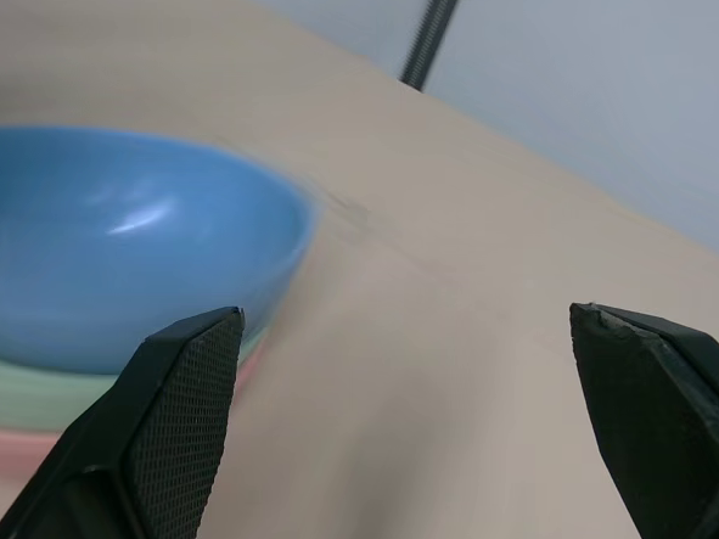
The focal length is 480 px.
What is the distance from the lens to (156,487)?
0.064 m

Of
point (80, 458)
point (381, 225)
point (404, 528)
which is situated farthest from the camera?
point (381, 225)

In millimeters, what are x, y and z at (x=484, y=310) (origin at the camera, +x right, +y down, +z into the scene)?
(89, 29, 339)

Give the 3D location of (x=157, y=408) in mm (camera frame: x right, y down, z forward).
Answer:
(-26, 18, 63)

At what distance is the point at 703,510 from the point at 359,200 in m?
0.345

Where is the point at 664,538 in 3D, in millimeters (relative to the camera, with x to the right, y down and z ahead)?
(44, 39, 68)

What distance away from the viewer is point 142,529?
0.202 feet

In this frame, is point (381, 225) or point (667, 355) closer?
point (667, 355)

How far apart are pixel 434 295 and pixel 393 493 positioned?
0.498 feet

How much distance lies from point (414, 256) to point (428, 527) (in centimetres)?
19.8

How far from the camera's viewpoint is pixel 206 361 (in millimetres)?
80

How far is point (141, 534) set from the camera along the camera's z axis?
6.2cm

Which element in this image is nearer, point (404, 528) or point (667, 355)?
point (667, 355)

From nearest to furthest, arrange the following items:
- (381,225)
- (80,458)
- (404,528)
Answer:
(80,458), (404,528), (381,225)

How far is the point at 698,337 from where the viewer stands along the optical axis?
0.242 ft

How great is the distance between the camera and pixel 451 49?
2.576ft

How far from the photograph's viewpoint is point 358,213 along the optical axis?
376mm

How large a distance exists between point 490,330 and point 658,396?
26.0 centimetres

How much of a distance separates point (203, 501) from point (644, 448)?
0.230 feet

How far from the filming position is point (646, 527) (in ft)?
0.238

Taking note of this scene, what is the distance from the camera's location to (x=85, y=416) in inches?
2.54
